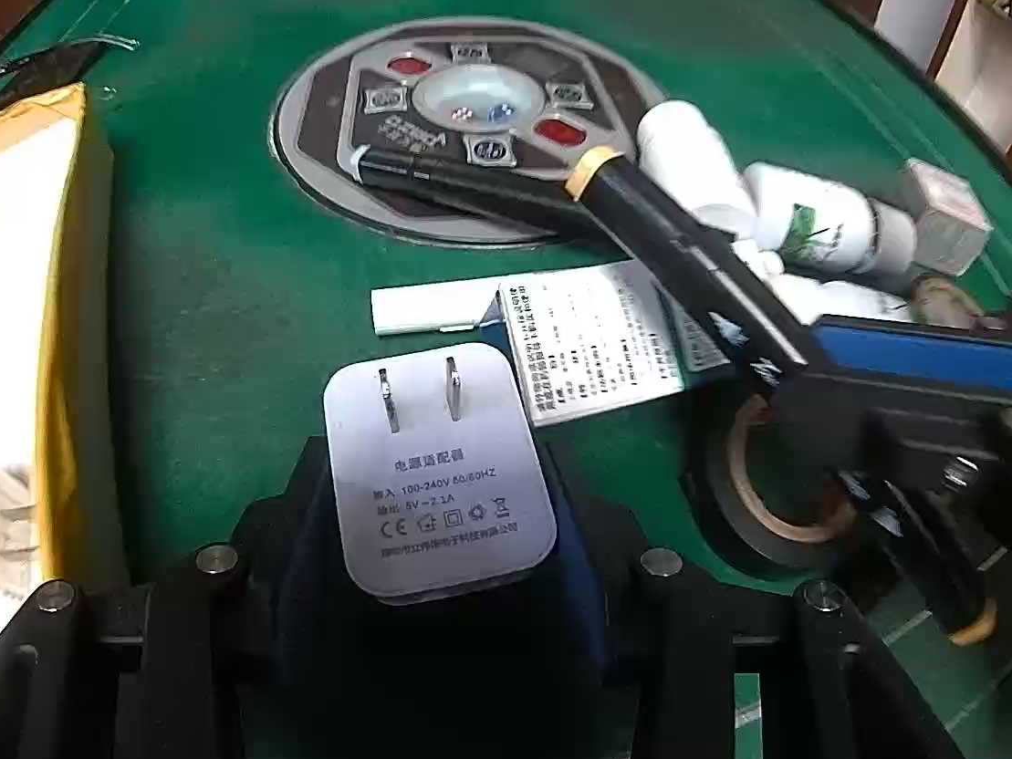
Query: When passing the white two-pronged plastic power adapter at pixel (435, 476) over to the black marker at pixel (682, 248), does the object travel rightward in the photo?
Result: Yes.
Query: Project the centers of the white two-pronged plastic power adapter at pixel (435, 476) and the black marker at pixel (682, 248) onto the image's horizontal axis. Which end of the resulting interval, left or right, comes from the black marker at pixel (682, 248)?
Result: Right.
